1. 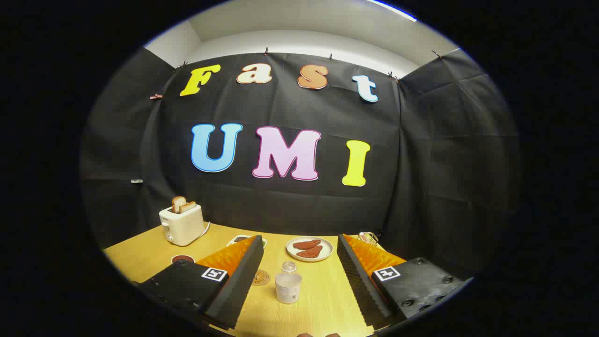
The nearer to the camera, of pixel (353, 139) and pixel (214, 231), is pixel (214, 231).
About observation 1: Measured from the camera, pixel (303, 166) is 79.7 centimetres away.
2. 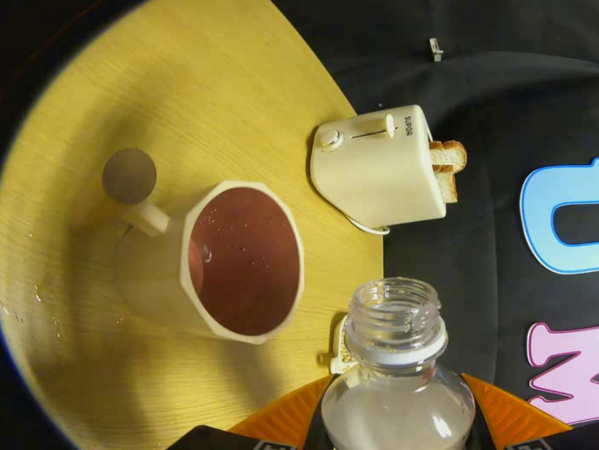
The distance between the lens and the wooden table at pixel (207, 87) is 25.5 centimetres.
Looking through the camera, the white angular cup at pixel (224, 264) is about 19.5 centimetres away.
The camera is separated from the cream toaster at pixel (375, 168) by 34.1 centimetres.
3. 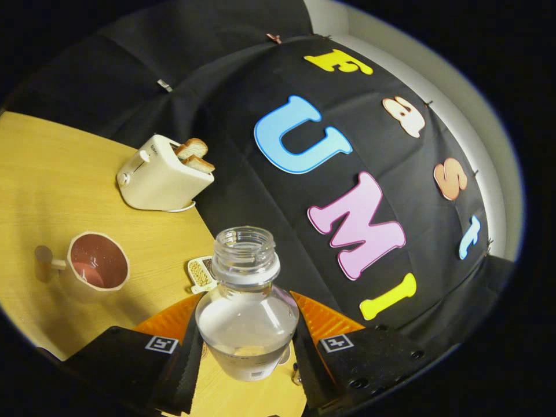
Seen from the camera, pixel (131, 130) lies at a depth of 70.6 centimetres.
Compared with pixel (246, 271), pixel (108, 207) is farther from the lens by 19.9 centimetres.
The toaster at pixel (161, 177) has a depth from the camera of 33.7 centimetres.
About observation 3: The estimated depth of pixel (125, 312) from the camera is 17.2 centimetres.
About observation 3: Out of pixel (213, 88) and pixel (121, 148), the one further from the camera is pixel (213, 88).
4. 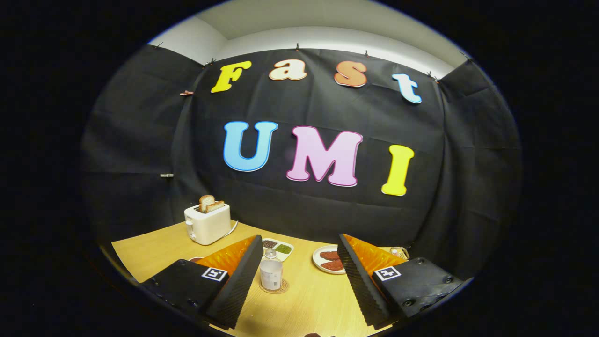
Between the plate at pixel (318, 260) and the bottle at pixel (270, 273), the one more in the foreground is the bottle.
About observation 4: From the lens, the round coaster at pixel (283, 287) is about 34.1 centimetres away.
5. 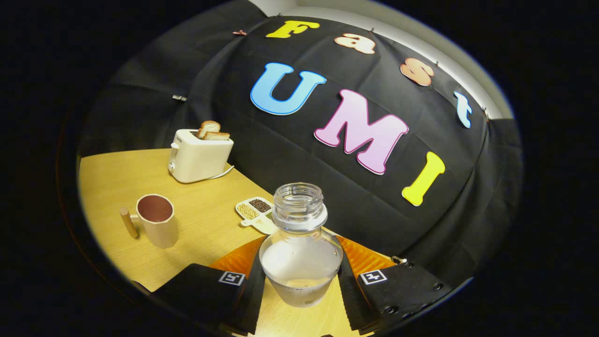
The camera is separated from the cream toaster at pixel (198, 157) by 40.0 centimetres.
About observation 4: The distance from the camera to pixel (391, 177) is 68.9 centimetres.
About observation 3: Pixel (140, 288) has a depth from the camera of 23.7 centimetres.
